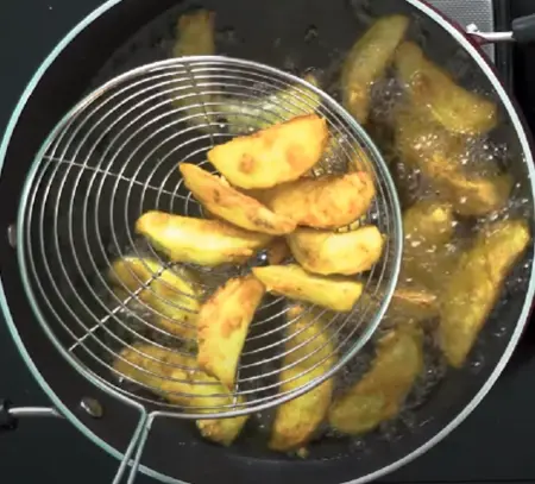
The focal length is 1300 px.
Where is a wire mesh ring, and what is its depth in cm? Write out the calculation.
Location: (143, 178)
Endpoints: (139, 68), (214, 414)
Span in the image = sqrt((214 - 139)^2 + (414 - 68)^2) = 354 px
Physical span ≈ 17.2 cm
Distance from the camera = focal length * physical span / span in the image = 1300 * 17.2 / 354 = 63.2 cm
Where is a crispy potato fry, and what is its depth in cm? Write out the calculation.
Location: (478, 286)
Endpoints: (445, 354), (511, 220)
Span in the image = sqrt((511 - 445)^2 + (354 - 220)^2) = 149 px
Physical span ≈ 7.0 cm
Distance from the camera = focal length * physical span / span in the image = 1300 * 7.0 / 149 = 61.1 cm
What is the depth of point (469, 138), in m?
0.610
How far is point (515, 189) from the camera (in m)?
0.599
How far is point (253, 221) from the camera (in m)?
0.575
